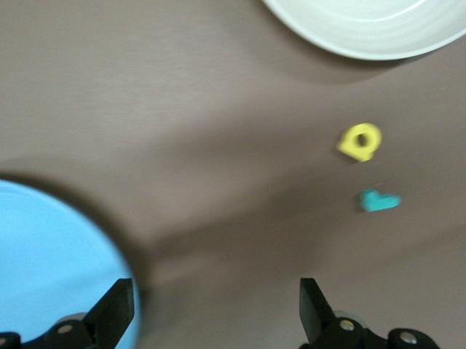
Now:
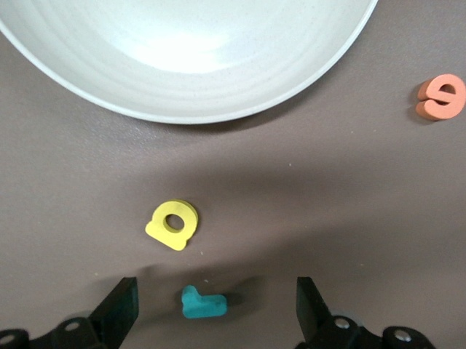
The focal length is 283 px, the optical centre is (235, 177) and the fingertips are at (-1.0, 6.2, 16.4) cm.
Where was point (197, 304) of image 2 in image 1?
[374, 200]
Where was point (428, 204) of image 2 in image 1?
out of view
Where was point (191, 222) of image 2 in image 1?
[374, 140]
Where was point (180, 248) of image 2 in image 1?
[364, 160]
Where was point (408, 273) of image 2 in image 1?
out of view
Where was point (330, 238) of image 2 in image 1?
out of view
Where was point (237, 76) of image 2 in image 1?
[414, 17]
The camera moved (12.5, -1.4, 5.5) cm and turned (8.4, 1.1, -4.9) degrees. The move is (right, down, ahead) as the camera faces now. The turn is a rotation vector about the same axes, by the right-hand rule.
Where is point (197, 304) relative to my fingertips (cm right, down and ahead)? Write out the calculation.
Same point in image 1: (374, 200)
Lens distortion: small
Corrected for the turn = (374, 200) rotated by (-8.4, -1.1, 4.9) degrees = (367, 254)
Disparity in x = 367 - 197 = 170 px
Pixels from centre = 367 - 235 = 132 px
Depth = (focal length * move right - pixels from centre * move ahead) / disparity = (283 * 12.5 - 132 * 5.5) / 170 = (3537.5 - 726) / 170 = 2811.5 / 170 = 16.5 cm
Right of the camera = (x - centre x) * depth / focal length = (197 - 235) * 16.5 / 283 = -2.2 cm
Down from the camera = (y - centre y) * depth / focal length = (304 - 177) * 16.5 / 283 = 7.4 cm
Offset = (right, down, depth) - fingertips = (-2.2, 7.4, 16.5) - (-1.0, 6.2, 16.4) = (-1.2, 1.2, 0.1) cm
Between the fingers? maybe
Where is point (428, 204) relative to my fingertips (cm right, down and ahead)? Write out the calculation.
Same point in image 1: out of view, so can't triangulate
Depth by eye ≈ 17.6 cm
Right of the camera ≈ 12.2 cm
Down from the camera ≈ 1.7 cm
Offset = (right, down, depth) - fingertips = (12.2, 1.7, 17.6) - (-1.0, 6.2, 16.4) = (13.2, -4.5, 1.2) cm
Between the fingers? no
